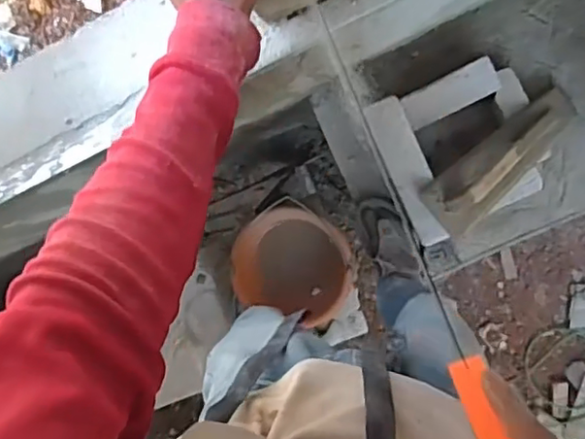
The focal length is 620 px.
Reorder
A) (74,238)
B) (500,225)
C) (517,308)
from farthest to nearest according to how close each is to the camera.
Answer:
(517,308), (500,225), (74,238)

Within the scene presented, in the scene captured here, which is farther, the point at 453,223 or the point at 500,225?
the point at 500,225

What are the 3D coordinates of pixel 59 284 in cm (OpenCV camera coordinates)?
(-11.9, 3.3, 31.5)

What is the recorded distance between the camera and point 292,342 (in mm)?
650

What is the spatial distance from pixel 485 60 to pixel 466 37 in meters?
0.121

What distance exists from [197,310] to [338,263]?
45.3cm

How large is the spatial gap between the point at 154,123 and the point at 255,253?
0.929 metres

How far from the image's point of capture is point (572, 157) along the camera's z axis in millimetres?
1302

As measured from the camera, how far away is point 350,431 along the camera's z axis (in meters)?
0.456

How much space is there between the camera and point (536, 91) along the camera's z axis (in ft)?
4.267

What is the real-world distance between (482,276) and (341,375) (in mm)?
1849

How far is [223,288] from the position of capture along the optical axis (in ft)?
4.800

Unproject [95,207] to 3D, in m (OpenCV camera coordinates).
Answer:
(-0.110, -0.007, 0.343)

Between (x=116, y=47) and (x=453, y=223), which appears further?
(x=453, y=223)

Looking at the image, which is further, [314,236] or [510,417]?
[314,236]

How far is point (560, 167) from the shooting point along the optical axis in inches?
51.71

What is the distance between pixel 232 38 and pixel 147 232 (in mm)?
145

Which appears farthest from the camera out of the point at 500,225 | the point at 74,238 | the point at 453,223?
the point at 500,225

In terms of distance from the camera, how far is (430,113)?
48.84 inches

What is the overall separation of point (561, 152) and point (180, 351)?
38.87 inches

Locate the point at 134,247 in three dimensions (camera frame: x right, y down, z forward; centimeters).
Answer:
(-8.7, 1.5, 34.0)

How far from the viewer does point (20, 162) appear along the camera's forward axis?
662 millimetres

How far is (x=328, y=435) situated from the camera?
1.496 feet
